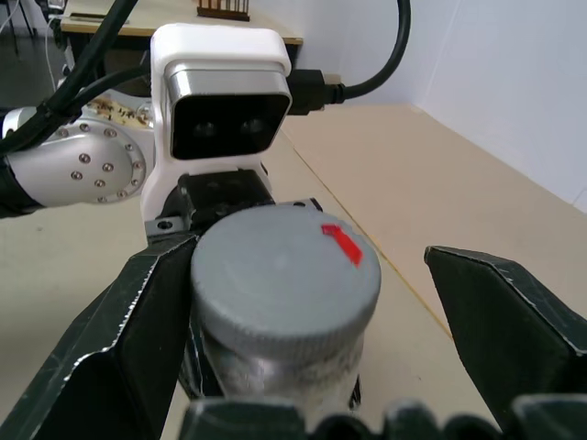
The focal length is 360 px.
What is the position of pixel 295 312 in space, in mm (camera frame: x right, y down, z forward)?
(1, 20, 77)

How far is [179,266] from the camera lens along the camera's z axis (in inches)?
3.17

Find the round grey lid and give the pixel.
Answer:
(280,271)

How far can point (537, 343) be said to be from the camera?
6.3 centimetres

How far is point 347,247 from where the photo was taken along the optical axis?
94 mm

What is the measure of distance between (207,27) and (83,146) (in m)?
0.116

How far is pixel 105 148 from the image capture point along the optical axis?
0.664ft

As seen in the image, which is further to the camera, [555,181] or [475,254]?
[555,181]

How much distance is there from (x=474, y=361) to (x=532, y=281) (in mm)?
23

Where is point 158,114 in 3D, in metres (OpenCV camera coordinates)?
(-0.050, -0.040, 0.138)

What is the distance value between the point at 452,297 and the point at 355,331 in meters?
0.028

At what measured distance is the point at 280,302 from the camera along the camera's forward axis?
7.9 centimetres

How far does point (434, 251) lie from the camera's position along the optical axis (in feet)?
0.319

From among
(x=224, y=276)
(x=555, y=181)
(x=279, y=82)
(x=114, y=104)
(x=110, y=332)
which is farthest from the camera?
(x=555, y=181)

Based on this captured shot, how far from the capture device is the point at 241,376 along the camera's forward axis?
8.2 cm

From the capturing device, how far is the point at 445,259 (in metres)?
0.092

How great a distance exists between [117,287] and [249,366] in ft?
0.107

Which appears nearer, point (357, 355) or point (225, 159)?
point (357, 355)
